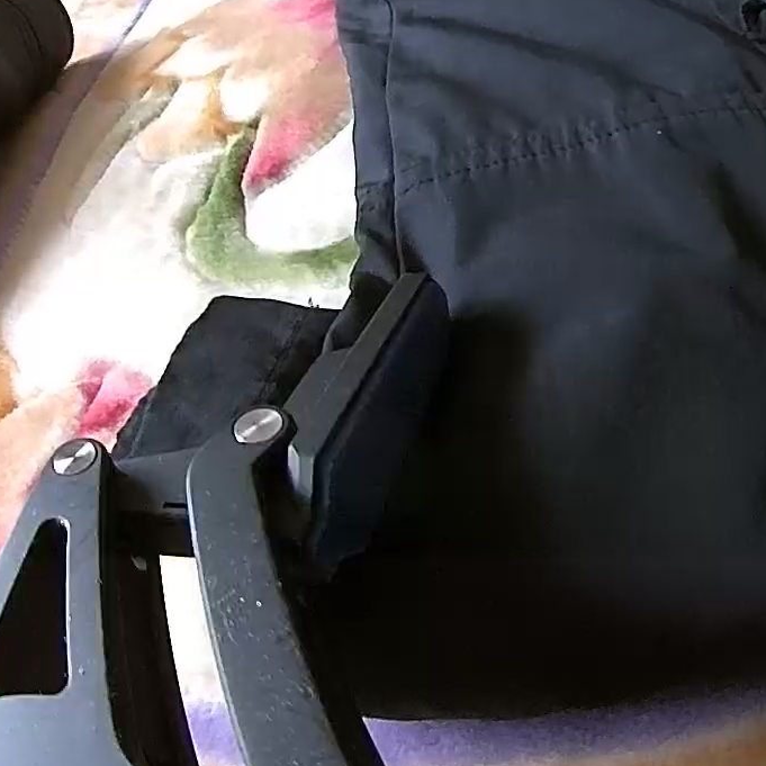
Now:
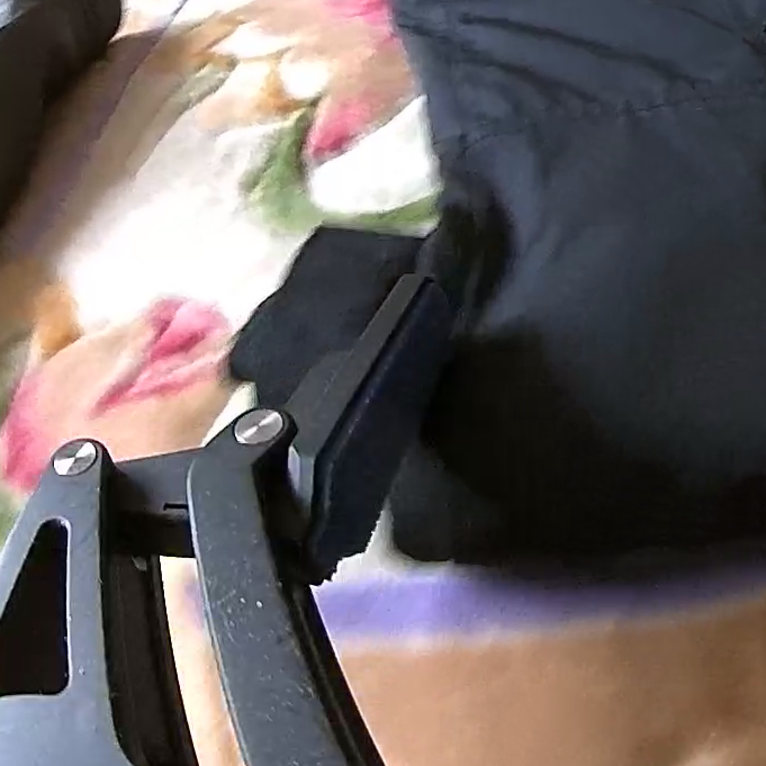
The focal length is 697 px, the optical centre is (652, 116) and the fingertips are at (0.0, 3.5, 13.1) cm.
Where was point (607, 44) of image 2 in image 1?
[559, 44]
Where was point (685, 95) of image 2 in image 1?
[644, 113]
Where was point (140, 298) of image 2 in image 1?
[70, 363]
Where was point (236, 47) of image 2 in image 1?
[179, 67]
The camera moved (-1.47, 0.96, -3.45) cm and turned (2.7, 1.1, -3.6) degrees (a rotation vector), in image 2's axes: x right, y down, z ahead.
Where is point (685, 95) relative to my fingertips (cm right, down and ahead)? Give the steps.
Match in image 1: (644, 113)
Lens distortion: small
Without the rotation = (644, 113) rotated by (-2.7, -1.1, 3.6) degrees = (630, 145)
Shift in x = 630 − 685 = -55 px
Pixels from centre = 630 − 652 = -22 px
Depth = (focal length × move right − pixels from centre × move ahead) / shift = (697 × (-1.47) − (-22) × (-3.45)) / (-55) = (-1024.59 − 75.9) / (-55) = -1100.49 / (-55) = 20.0 cm
Right of the camera = (x − centre x) × depth / focal length = (685 − 652) × 20.0 / 697 = 0.9 cm
Down from the camera = (y − centre y) × depth / focal length = (95 − 116) × 20.0 / 697 = -0.6 cm
Offset = (right, down, depth) − fingertips = (0.9, -0.6, 20.0) − (0.0, 3.5, 13.1) = (0.9, -4.1, 6.9) cm
Would the fingertips close on that exact spot? no
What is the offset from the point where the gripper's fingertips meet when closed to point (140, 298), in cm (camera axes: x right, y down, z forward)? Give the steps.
Match in image 1: (70, 363)
Lens distortion: too large to triangulate
Depth ≈ 16.2 cm
Right of the camera ≈ -15.4 cm
Down from the camera ≈ 5.5 cm
Offset = (right, down, depth) − fingertips = (-15.4, 5.5, 16.2) − (0.0, 3.5, 13.1) = (-15.4, 2.0, 3.1) cm
Would the fingertips close on that exact spot? no
